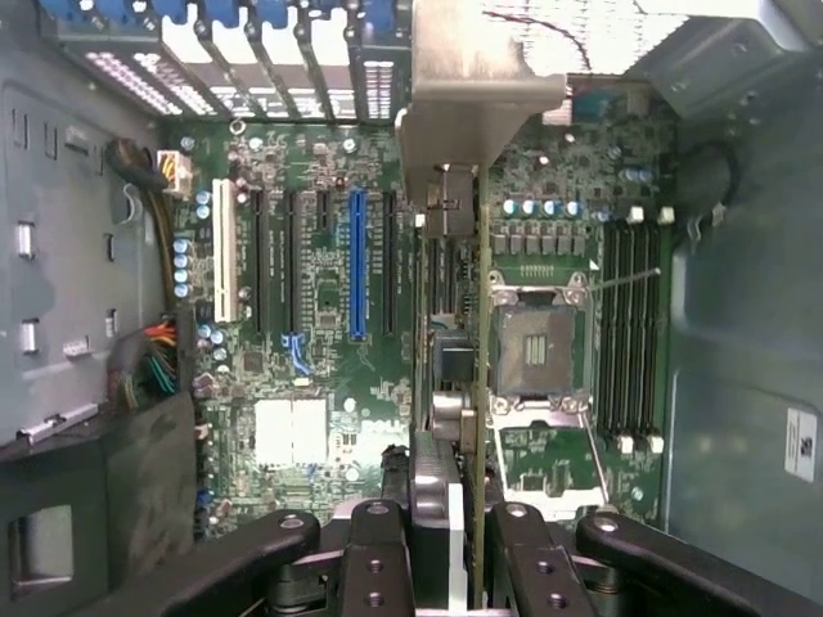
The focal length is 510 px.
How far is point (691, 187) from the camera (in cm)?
31.2
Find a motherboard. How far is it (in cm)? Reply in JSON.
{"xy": [310, 413], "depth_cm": 32.3}
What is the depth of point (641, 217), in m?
0.31
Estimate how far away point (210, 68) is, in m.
0.24
